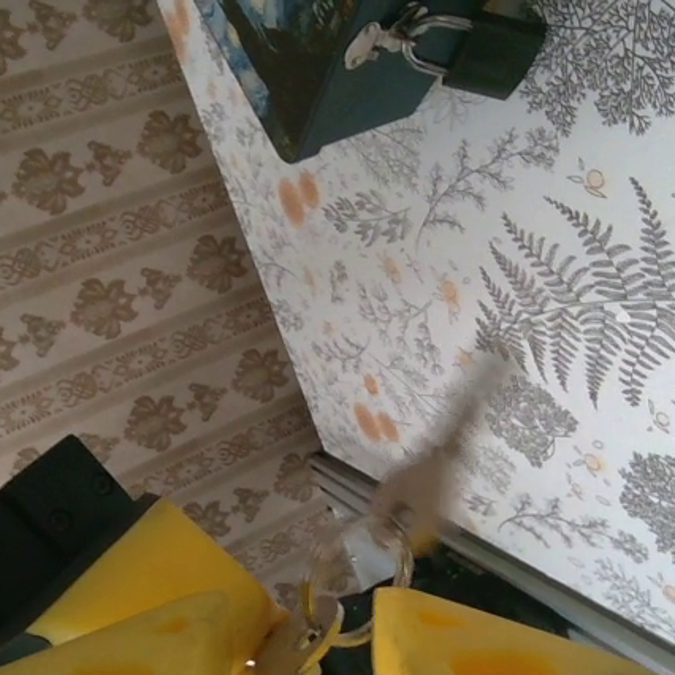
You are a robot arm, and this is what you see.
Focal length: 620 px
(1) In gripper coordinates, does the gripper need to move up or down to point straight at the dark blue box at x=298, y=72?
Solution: up
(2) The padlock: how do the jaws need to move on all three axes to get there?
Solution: right 0.070 m / up 0.087 m / forward 0.194 m
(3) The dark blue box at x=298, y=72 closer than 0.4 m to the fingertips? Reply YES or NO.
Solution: YES
